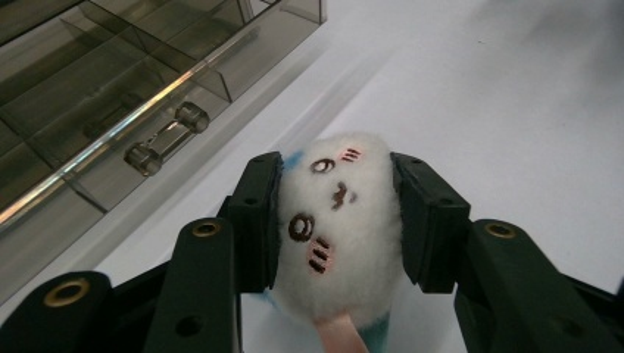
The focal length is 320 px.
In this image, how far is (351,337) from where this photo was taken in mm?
78

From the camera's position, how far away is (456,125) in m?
0.172

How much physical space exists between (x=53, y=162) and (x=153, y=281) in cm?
14.4

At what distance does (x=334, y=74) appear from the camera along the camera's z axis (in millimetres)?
205

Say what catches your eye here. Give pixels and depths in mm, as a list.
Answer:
- small white plush toy (340,221): 81 mm
- chrome handle (165,137): 125 mm

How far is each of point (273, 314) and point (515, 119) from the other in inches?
6.21

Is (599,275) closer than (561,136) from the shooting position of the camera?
Yes

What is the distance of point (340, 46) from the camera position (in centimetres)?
22.0

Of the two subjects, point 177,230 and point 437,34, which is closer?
point 177,230

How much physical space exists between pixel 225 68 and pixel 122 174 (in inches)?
2.37

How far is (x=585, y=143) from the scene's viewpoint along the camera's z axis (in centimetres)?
15.8

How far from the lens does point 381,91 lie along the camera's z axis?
0.629 ft

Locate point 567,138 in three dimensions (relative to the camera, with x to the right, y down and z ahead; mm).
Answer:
(130, -19, 161)

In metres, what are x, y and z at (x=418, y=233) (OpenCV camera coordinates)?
(0.026, 0.014, 0.078)

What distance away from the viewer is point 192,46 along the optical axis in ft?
0.645

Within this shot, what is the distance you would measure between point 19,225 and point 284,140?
0.116 meters

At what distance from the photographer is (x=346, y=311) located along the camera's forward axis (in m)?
0.079

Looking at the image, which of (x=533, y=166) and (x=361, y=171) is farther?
(x=533, y=166)
